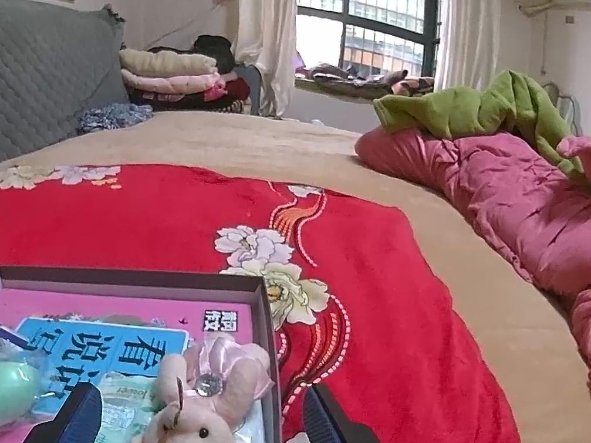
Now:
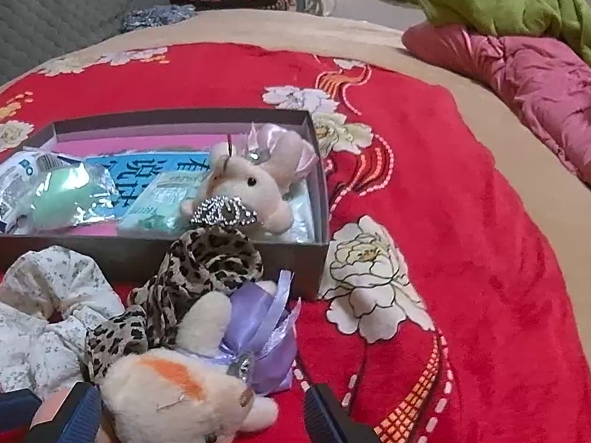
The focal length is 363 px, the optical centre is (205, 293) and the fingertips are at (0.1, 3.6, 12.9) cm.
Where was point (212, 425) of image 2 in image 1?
out of view
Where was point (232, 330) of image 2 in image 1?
out of view
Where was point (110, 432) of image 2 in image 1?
out of view
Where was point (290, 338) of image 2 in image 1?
out of view
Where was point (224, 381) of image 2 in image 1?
out of view
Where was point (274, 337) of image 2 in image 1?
out of view
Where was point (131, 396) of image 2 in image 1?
out of view
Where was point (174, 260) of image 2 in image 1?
out of view
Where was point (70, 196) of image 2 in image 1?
[13, 395]
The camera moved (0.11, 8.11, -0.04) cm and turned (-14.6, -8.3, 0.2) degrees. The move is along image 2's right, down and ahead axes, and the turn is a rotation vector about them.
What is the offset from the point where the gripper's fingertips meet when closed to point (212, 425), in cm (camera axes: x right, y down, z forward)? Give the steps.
In image 1: out of view, so can't triangulate
Depth by eye ≈ 12.5 cm
Right of the camera ≈ 0.3 cm
Down from the camera ≈ 4.8 cm
Offset = (right, down, depth) − fingertips = (0.3, 4.8, 12.5) − (0.1, 3.6, 12.9) = (0.2, 1.2, -0.4) cm
Would the fingertips close on that exact spot? yes
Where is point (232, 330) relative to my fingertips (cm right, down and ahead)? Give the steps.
In image 1: out of view, so can't triangulate
Depth by eye ≈ 15.0 cm
Right of the camera = (x − centre x) × depth / focal length = (232 − 205) × 15.0 / 363 = 1.1 cm
Down from the camera = (y − centre y) × depth / focal length = (330 − 293) × 15.0 / 363 = 1.5 cm
Offset = (right, down, depth) − fingertips = (1.1, 1.5, 15.0) − (0.1, 3.6, 12.9) = (1.0, -2.1, 2.1) cm
Would the fingertips close on that exact spot? no
